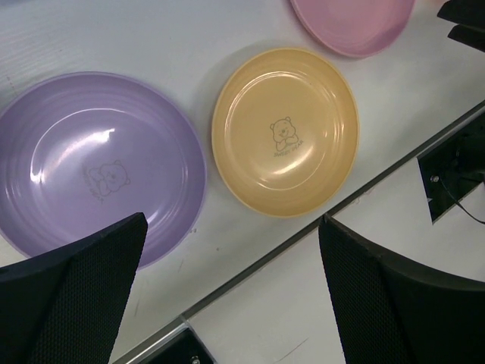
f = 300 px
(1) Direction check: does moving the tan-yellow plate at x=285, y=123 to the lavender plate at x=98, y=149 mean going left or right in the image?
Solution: Left.
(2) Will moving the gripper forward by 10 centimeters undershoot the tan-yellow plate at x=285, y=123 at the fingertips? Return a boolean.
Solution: True
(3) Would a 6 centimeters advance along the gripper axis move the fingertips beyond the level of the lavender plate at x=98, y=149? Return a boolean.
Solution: False
